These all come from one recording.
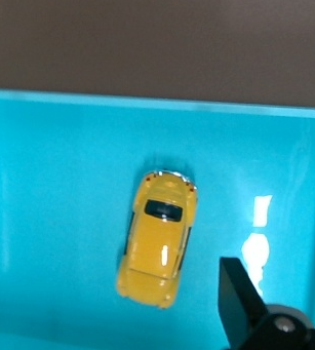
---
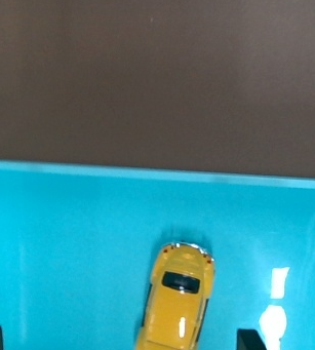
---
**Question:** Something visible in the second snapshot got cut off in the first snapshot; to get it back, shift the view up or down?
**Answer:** up

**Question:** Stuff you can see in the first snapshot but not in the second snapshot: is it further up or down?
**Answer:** down

